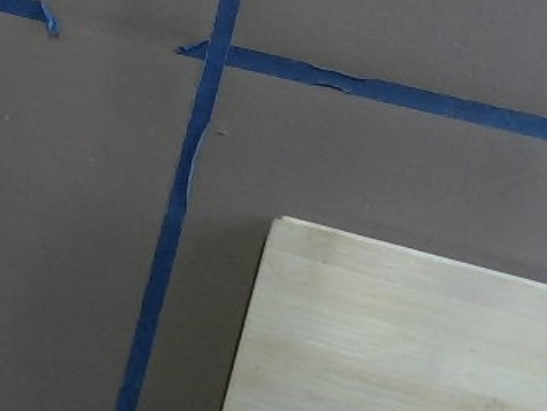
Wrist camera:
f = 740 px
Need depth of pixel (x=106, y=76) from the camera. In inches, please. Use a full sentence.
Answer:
The depth of pixel (x=106, y=76) is 14.1 inches.
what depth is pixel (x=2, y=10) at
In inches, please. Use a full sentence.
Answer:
Measured from the camera, pixel (x=2, y=10) is 14.2 inches away.
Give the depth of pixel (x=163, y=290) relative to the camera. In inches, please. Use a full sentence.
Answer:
From where the picture was taken, pixel (x=163, y=290) is about 14.2 inches away.
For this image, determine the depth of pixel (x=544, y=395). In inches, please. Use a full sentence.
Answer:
Pixel (x=544, y=395) is at a depth of 13.4 inches.
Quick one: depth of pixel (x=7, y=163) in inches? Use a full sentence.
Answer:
The z-distance from the camera to pixel (x=7, y=163) is 14.3 inches.
